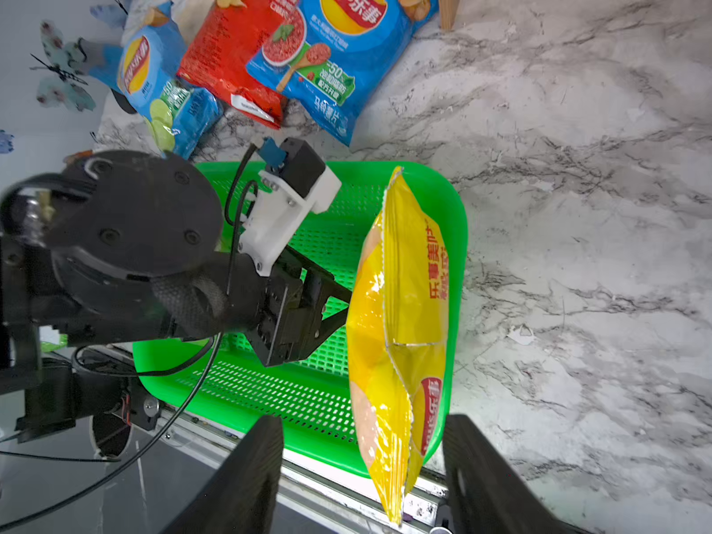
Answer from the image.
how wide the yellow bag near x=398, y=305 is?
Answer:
I'd estimate 57 millimetres.
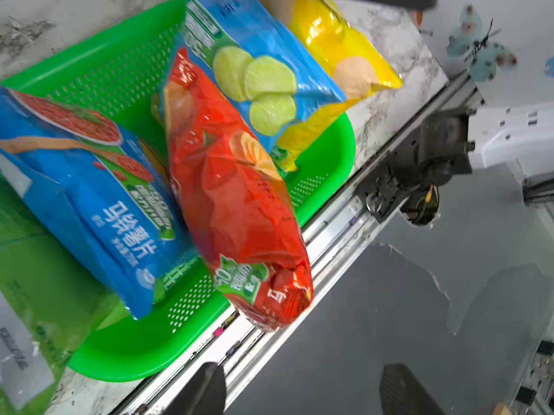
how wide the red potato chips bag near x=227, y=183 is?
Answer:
I'd estimate 71 millimetres.
